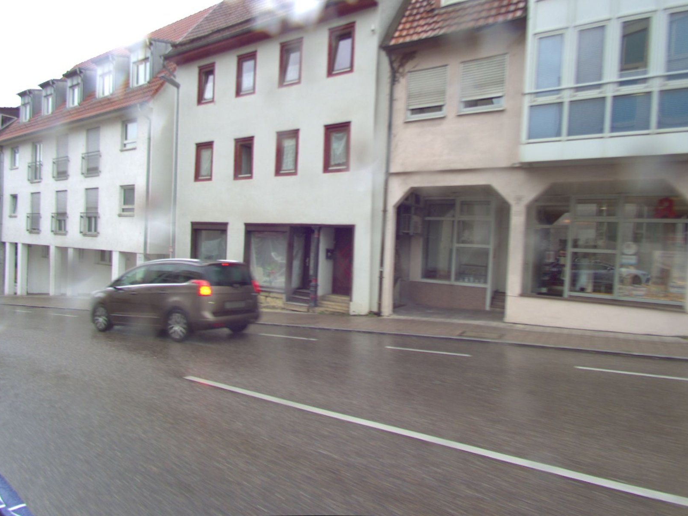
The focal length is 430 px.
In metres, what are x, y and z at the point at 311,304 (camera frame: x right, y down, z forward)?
(-0.99, 1.35, 12.87)

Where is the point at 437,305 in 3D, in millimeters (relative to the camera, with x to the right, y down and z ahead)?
(2848, 1384, 13193)

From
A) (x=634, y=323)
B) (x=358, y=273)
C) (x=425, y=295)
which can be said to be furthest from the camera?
(x=425, y=295)

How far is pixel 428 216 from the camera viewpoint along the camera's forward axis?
1354 cm

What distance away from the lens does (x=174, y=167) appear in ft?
52.4

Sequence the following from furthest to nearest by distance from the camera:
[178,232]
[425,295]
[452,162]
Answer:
[178,232], [425,295], [452,162]

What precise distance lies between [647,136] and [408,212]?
6568 millimetres

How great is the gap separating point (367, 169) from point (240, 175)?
5.02 m

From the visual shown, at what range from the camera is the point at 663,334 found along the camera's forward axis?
8709 mm

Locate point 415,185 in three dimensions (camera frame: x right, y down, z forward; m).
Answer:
(1.84, -1.82, 11.24)

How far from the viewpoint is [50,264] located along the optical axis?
2539 centimetres

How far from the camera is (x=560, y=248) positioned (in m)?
15.4

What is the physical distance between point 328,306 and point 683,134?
8.90 metres

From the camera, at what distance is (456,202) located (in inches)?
528

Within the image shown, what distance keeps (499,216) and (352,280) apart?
4.73m

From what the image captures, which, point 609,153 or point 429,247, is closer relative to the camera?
point 609,153

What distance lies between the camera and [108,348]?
61.4ft

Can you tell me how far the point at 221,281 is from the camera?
7.72m

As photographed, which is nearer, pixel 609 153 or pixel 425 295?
pixel 609 153

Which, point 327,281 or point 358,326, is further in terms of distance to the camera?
point 327,281

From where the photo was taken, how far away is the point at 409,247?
44.9 ft

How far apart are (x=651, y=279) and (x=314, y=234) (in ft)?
32.7

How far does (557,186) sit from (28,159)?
26785 mm
